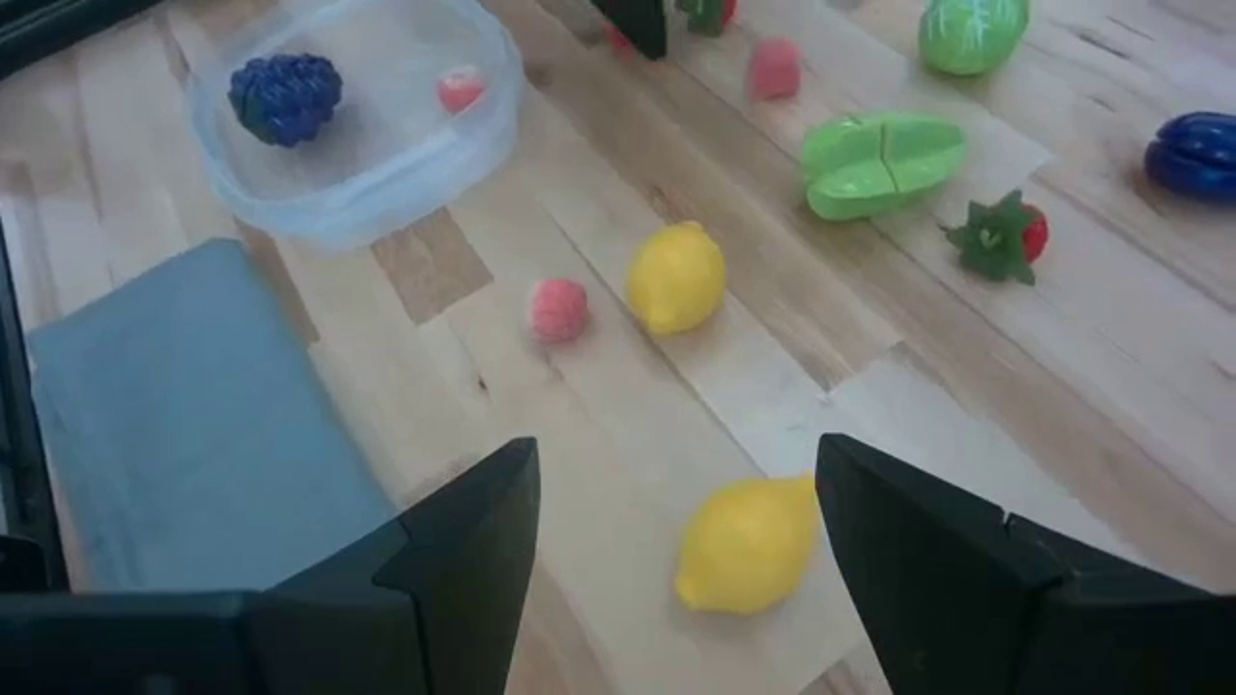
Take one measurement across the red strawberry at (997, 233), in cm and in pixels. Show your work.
Actual size ≈ 3.5 cm
Opposite edges: (969, 206), (1030, 266)
Size in pixels = √((1030 − 969)² + (266 − 206)²) = 86 px
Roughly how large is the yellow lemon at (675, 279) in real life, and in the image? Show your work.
Actual size ≈ 4.5 cm
Opposite edges: (636, 312), (717, 246)
Size in pixels = √((717 − 636)² + (312 − 246)²) = 104 px
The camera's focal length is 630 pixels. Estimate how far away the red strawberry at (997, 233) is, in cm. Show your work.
Distance from the camera = focal length × actual size / size in pixels = 630 × 3.5 / 86 = 25.6 cm
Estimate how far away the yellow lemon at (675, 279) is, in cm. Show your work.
Distance from the camera = focal length × actual size / size in pixels = 630 × 4.5 / 104 = 27.3 cm
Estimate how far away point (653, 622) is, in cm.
23.6
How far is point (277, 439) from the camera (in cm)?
27.9
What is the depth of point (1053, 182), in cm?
30.3
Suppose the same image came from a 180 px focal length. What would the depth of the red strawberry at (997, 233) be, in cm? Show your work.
Distance from the camera = focal length × actual size / size in pixels = 180 × 3.5 / 86 = 7.3 cm
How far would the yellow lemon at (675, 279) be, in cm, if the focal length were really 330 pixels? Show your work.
Distance from the camera = focal length × actual size / size in pixels = 330 × 4.5 / 104 = 14.3 cm
